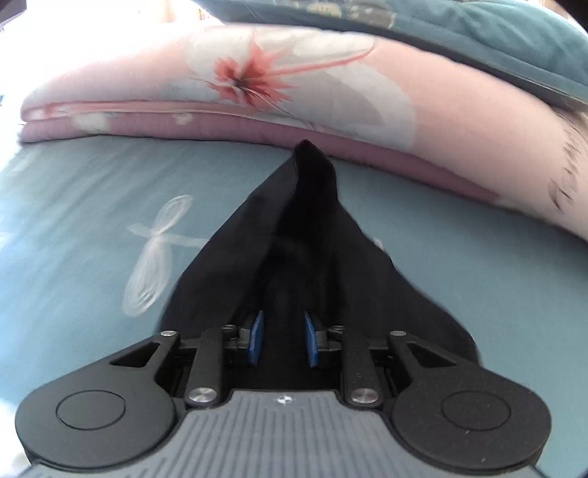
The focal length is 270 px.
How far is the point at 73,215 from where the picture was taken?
0.252 metres

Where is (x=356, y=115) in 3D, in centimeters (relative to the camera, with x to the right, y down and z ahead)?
(6.0, -11.5, 20.3)

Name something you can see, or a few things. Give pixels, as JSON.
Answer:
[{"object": "teal pillow", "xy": [459, 33]}, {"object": "black garment", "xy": [294, 250]}]

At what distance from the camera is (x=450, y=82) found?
0.152 meters

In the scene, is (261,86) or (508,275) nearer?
(508,275)

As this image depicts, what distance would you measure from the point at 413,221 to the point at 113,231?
0.276 metres

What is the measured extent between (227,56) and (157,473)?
288 mm

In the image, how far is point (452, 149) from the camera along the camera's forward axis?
0.608 feet

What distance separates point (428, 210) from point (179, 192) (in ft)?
0.782

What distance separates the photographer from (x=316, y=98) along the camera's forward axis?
0.206m

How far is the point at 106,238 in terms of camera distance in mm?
222

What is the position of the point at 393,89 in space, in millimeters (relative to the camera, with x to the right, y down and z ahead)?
(85, -126, 174)

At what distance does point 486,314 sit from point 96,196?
0.406 meters

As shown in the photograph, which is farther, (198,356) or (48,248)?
(48,248)

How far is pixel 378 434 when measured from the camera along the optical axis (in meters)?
0.045

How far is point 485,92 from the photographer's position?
0.468 feet

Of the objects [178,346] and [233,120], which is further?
[233,120]

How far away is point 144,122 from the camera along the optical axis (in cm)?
33.1
